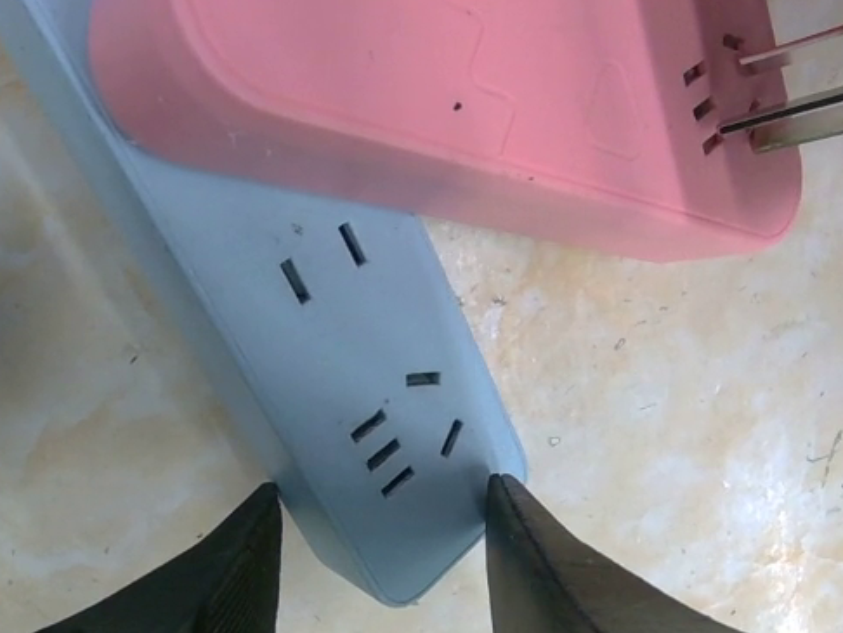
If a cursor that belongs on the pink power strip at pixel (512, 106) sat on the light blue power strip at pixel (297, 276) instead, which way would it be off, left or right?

left

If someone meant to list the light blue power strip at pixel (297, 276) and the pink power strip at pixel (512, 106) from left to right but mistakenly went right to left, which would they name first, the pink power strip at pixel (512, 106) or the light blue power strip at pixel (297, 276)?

the pink power strip

